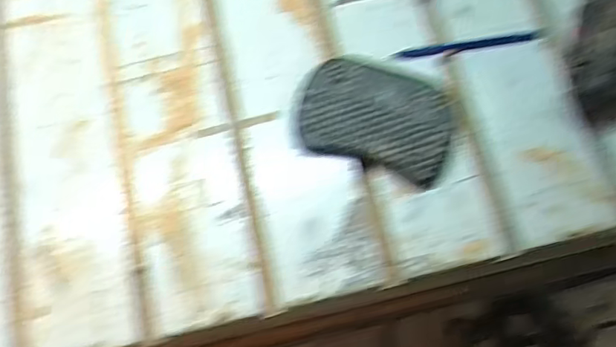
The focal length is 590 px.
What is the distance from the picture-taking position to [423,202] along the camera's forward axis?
0.512 metres

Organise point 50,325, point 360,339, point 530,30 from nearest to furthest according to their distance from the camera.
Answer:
1. point 50,325
2. point 530,30
3. point 360,339

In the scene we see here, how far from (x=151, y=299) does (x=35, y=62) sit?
258 millimetres

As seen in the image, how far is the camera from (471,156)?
20.42 inches

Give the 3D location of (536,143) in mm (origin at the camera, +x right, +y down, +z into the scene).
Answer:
(205, -27, 528)

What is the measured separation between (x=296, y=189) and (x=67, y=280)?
208mm

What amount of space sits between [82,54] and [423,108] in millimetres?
328

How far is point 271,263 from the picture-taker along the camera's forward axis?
0.497m

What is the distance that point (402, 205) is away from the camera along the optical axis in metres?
0.513

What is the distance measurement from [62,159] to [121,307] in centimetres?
14.6

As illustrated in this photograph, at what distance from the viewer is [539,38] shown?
552 mm

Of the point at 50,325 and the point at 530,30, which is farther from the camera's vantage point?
the point at 530,30

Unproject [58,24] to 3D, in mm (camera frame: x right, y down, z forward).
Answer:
(-244, -146, 577)

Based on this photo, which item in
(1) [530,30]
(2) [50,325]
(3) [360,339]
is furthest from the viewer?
(3) [360,339]

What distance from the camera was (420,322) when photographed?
1.266 m

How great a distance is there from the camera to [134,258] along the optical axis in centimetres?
50.6

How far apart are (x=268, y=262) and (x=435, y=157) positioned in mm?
169

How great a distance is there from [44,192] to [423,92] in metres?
0.347

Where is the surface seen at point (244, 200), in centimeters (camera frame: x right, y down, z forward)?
(-5.5, 2.3, 51.5)

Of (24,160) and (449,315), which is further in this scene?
(449,315)

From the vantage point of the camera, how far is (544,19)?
559 millimetres

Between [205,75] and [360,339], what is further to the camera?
[360,339]

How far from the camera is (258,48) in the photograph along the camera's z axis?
56.1 centimetres
